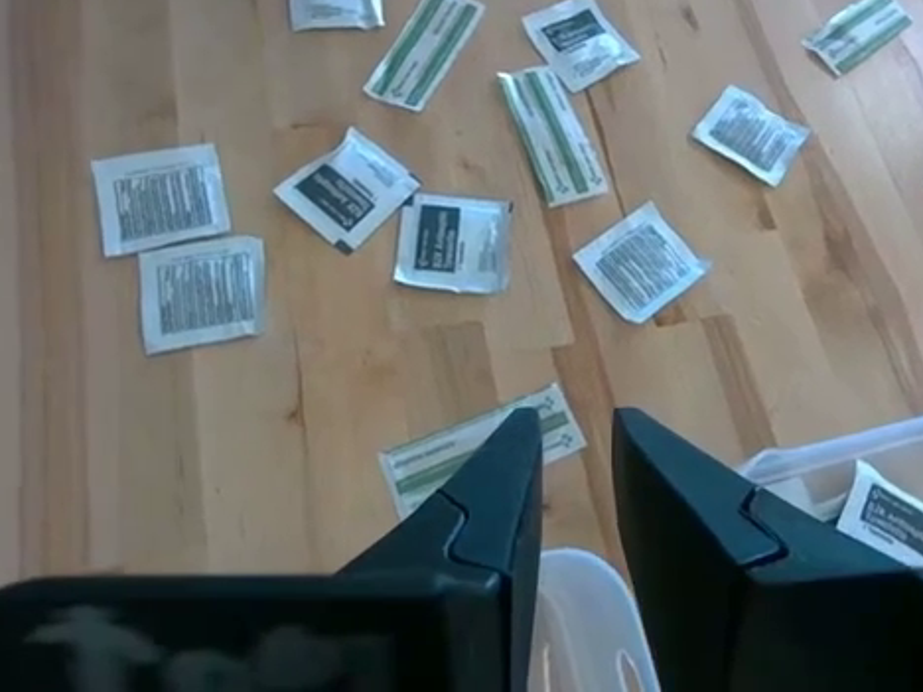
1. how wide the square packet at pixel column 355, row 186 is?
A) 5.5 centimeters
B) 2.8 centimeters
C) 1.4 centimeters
A)
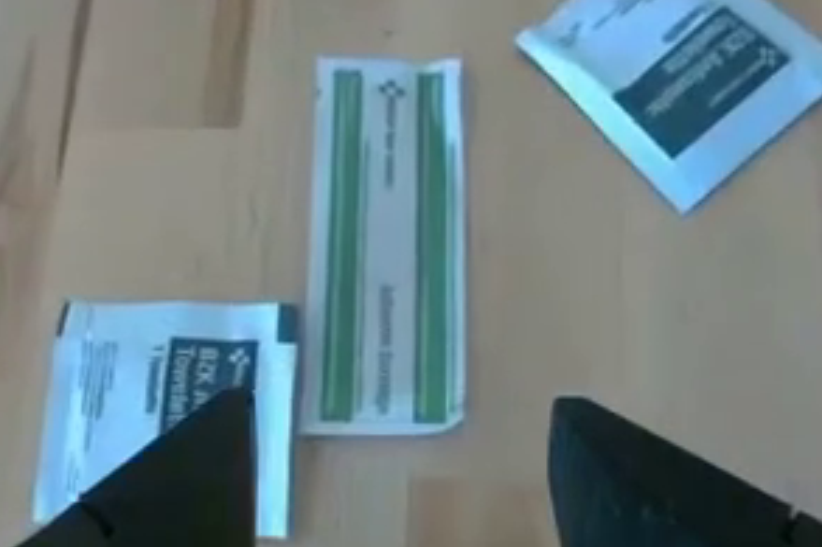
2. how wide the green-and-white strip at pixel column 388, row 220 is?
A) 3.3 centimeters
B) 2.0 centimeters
A)
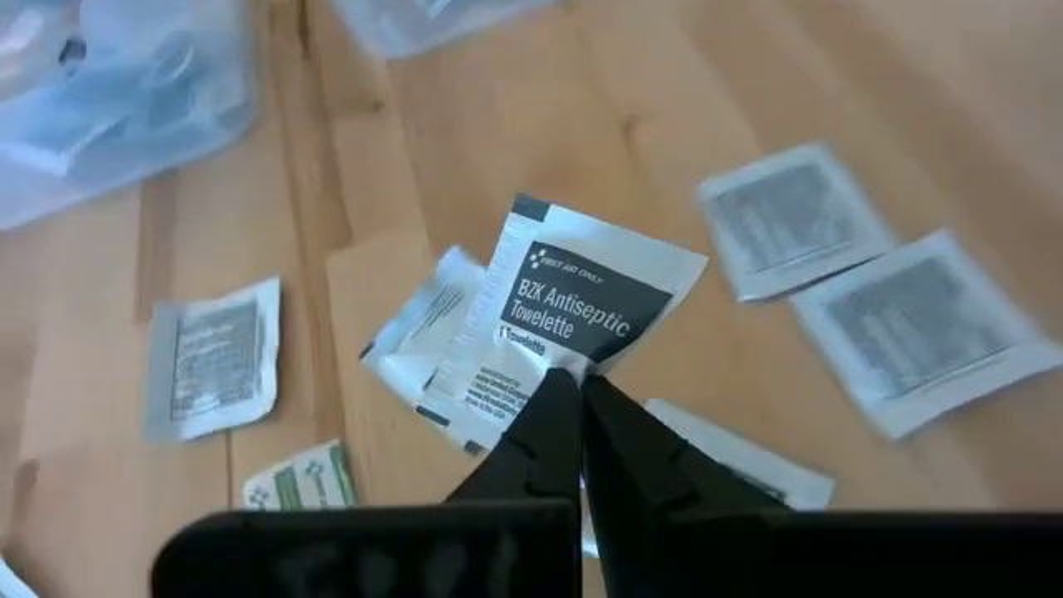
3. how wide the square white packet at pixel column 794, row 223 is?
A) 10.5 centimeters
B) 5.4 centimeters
B)
